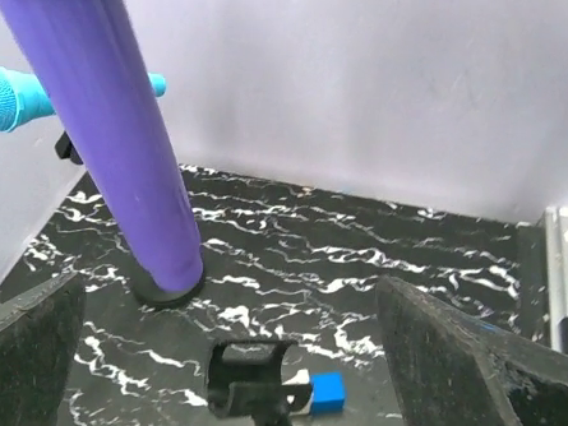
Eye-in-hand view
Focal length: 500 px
How far from the camera would you say pixel x=356, y=277 is?
a) 100 cm
b) 50 cm
c) 71 cm

c

Camera-wise, pixel x=285, y=55 or pixel x=193, y=143, which is closer?
a) pixel x=193, y=143
b) pixel x=285, y=55

b

Pixel x=106, y=12 is how far from pixel x=285, y=55?
a) 59 cm
b) 122 cm
c) 29 cm
d) 250 cm

a

Depth to pixel x=306, y=209, please.
a) 31 cm
b) 79 cm
c) 50 cm

b

depth of pixel x=106, y=12
a) 20 cm
b) 13 cm
c) 9 cm

b

Where along the depth axis is pixel x=412, y=47, counting from the camera?
a) 32 cm
b) 65 cm

b

I'd like the distance from the camera to pixel x=194, y=388.
a) 32 cm
b) 111 cm
c) 59 cm

c

